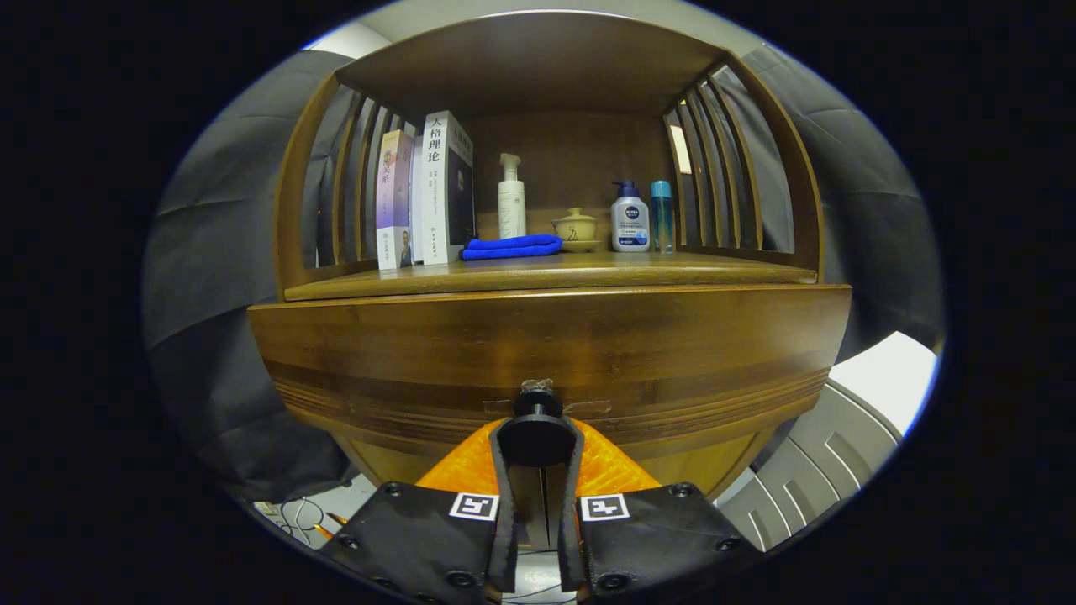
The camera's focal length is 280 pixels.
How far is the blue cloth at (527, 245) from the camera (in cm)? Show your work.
Actual span ≈ 13.7 cm
Opposite edges: (464, 250), (562, 243)
Apparent span = √((562 - 464)² + (250 - 243)²) = 98 px
Distance from the camera = focal length × actual span / apparent span = 280 × 13.7 / 98 = 39.1 cm
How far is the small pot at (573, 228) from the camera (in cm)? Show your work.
Actual span ≈ 7.1 cm
Opposite edges: (552, 224), (595, 224)
Apparent span = 595 - 552 = 43 px
Distance from the camera = focal length × actual span / apparent span = 280 × 7.1 / 43 = 46.2 cm
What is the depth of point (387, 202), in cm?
30.4
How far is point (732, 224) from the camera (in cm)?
31.0
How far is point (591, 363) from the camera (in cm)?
16.0
